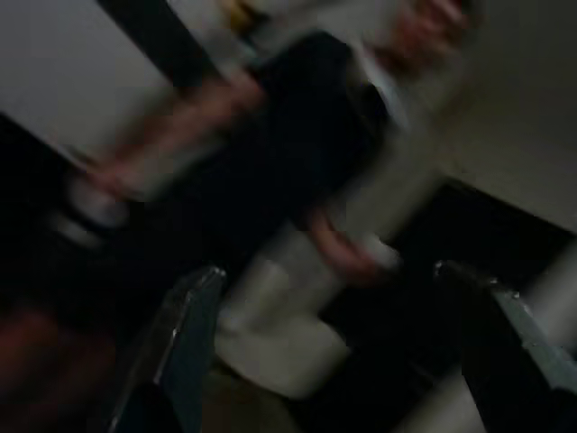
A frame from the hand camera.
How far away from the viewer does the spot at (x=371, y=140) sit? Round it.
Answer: around 104 cm
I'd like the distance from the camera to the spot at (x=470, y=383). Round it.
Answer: around 9 cm
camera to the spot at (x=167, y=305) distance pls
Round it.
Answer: around 9 cm
